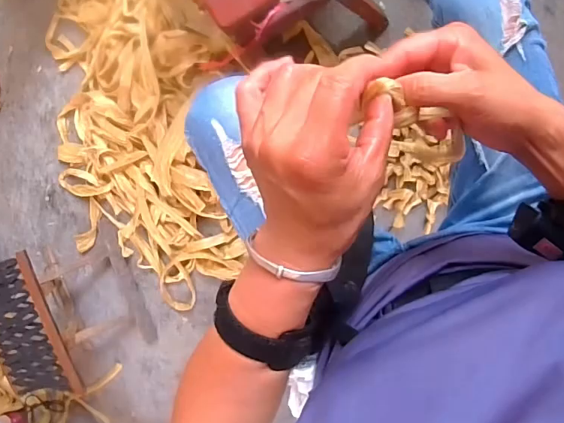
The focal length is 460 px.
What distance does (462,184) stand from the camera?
0.501 meters

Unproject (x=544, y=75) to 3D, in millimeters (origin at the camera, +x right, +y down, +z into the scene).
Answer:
(273, -136, 407)

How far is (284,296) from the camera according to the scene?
0.279m

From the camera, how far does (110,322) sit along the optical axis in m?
1.187

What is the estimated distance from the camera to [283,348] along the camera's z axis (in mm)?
298

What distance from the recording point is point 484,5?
39.5 cm

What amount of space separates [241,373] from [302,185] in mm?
147

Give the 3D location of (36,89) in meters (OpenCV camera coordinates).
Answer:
(-0.683, -0.328, 1.117)

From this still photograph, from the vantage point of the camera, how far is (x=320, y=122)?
0.221 metres

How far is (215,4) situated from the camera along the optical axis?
0.471 metres

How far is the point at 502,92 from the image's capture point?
0.254m

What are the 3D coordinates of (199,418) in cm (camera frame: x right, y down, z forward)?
(-6.1, 15.6, 31.8)

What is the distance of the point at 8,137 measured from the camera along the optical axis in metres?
1.174
